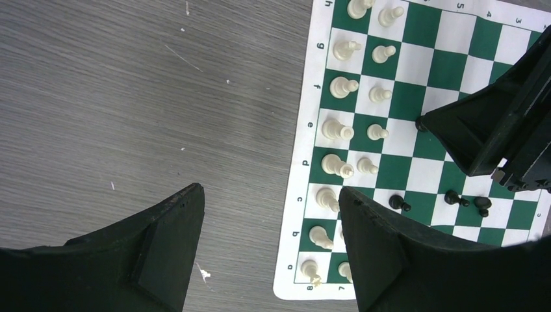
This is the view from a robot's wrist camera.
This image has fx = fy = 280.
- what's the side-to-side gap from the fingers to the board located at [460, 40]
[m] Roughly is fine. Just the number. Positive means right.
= +0.19
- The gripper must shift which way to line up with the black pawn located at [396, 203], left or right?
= right
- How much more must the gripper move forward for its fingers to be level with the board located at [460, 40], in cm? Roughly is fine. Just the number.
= 19
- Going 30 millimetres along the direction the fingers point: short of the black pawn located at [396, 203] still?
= yes
